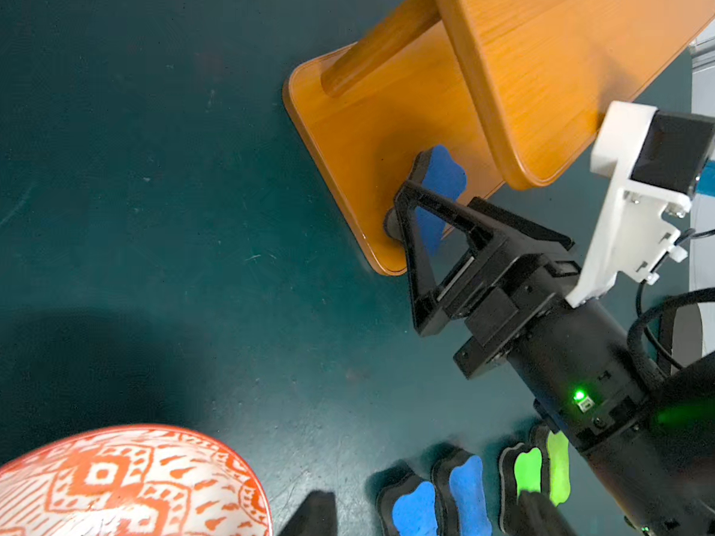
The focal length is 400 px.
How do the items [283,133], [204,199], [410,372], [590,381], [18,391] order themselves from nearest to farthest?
[590,381]
[18,391]
[204,199]
[283,133]
[410,372]

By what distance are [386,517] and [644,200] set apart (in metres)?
0.24

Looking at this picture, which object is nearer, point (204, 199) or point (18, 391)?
point (18, 391)

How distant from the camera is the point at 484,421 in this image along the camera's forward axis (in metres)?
0.33

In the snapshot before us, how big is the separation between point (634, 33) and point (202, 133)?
8.93 inches

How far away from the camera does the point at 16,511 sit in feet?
0.58

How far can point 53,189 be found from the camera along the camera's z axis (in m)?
0.20

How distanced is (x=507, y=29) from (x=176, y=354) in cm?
20.3

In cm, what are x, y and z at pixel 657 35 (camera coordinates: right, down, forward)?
(16.5, -12.1, 20.2)

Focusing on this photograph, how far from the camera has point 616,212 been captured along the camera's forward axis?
0.15 metres

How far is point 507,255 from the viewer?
176mm

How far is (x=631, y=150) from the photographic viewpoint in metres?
0.15

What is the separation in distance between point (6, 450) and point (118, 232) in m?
0.09

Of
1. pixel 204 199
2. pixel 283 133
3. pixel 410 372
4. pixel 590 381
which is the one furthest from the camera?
pixel 410 372

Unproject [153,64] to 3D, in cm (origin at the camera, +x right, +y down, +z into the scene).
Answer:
(-9.6, -9.2, 22.0)

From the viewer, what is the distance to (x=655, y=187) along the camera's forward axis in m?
0.15

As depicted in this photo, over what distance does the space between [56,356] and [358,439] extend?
0.16 meters

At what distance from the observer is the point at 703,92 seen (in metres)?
0.59

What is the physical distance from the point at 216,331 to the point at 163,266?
0.129 feet

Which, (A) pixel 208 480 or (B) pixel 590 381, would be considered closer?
(B) pixel 590 381

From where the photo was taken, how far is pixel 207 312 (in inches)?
8.93

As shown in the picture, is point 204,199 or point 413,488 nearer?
point 204,199

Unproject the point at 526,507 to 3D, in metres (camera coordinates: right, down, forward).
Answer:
(0.037, 0.049, 0.081)
